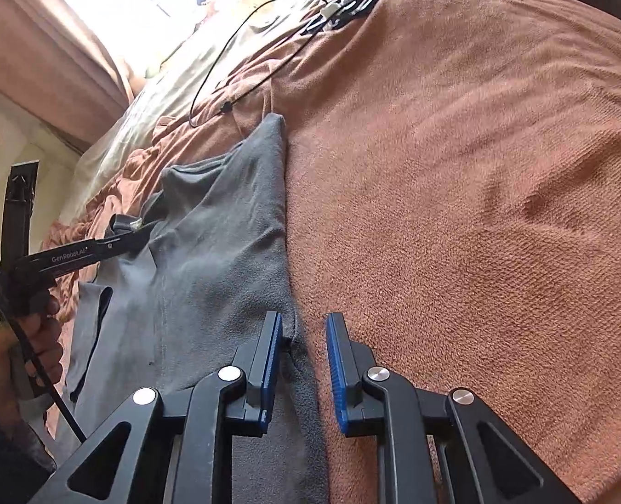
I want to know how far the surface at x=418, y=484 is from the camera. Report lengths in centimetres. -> 4 centimetres
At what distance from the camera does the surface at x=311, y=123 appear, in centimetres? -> 28 centimetres
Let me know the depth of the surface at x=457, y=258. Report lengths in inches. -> 6 inches
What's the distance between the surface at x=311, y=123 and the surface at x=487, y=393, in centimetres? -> 28 centimetres
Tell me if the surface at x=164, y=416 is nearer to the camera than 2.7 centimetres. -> No
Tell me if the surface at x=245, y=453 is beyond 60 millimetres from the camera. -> Yes
